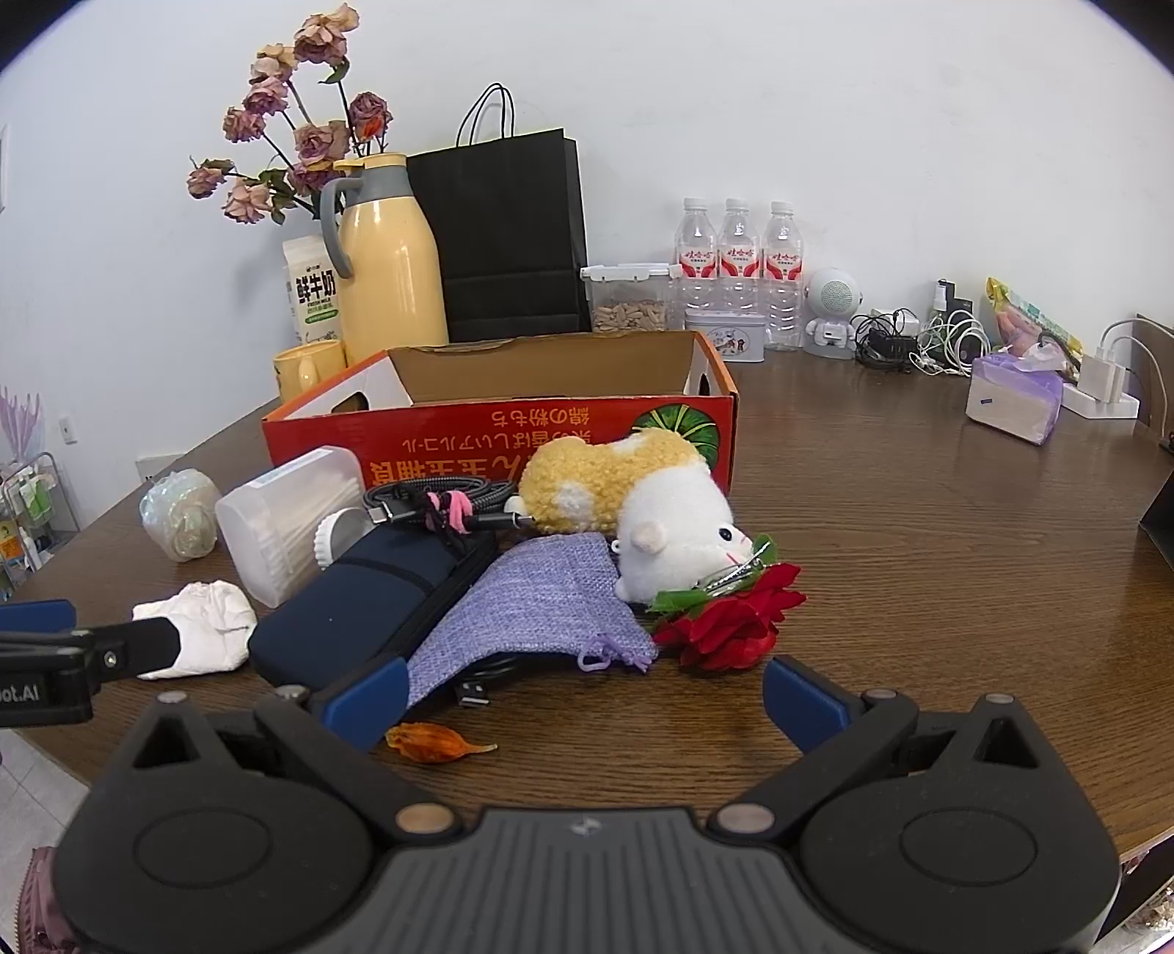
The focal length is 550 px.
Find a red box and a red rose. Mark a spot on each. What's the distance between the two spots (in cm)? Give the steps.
Red box: pixel (475, 409), depth ~ 32.2 cm
Red rose: pixel (731, 634), depth ~ 19.6 cm
Gap across the image ~ 16.6 cm
Depth gap = 32.2 - 19.6 = 12.6 cm
Distance = sqrt(gap across the image**2 + depth gap**2) = sqrt(16.6**2 + 12.6**2) = 20.8 cm
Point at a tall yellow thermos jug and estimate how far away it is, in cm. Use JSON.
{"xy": [381, 249], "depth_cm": 55.4}
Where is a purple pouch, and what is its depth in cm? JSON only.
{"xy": [548, 594], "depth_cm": 23.9}
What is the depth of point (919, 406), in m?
0.518
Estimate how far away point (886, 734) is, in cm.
7.3
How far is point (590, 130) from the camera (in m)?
0.654
